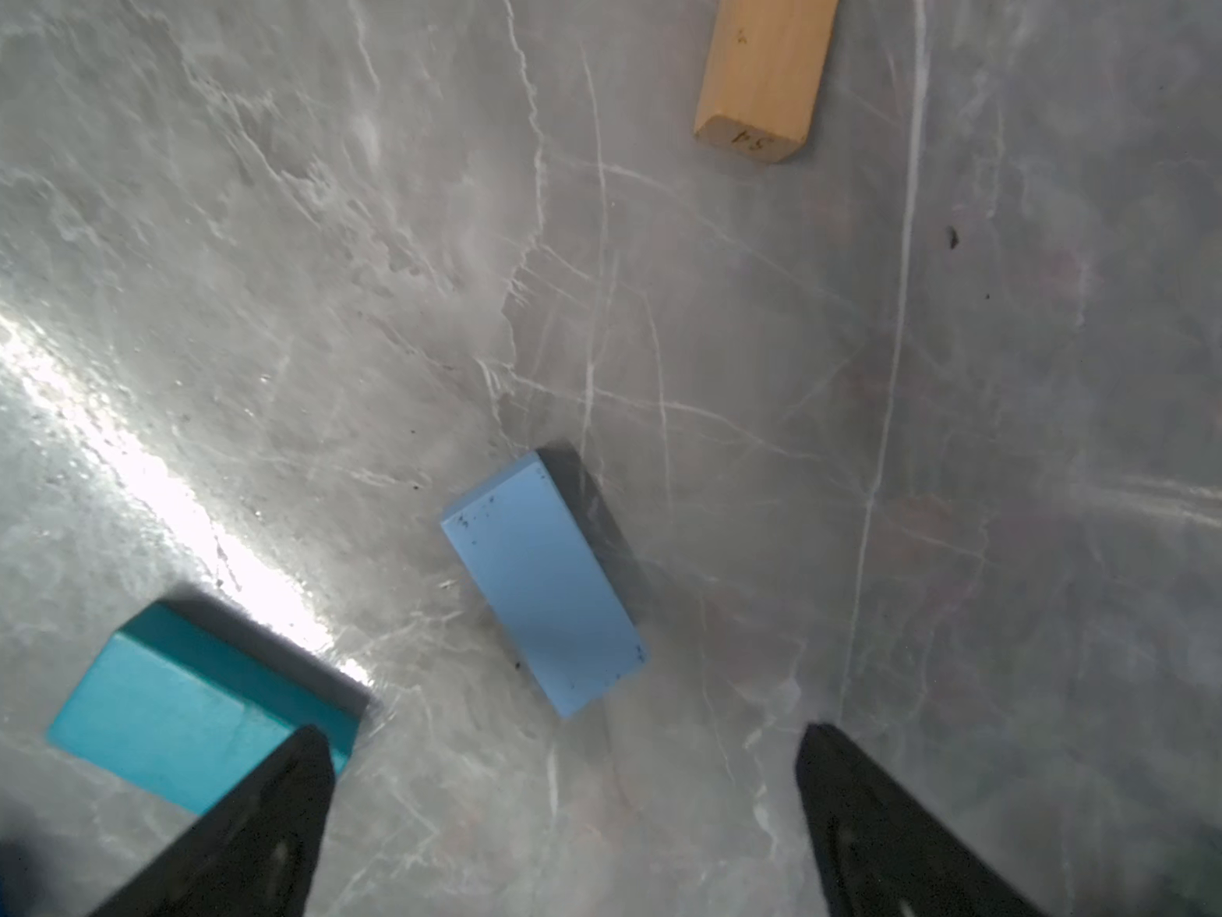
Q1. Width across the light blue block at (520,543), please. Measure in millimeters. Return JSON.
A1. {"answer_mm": 29}

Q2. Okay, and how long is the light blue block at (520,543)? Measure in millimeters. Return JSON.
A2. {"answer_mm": 63}

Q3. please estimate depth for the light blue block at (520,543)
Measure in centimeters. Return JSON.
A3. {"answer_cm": 13.1}

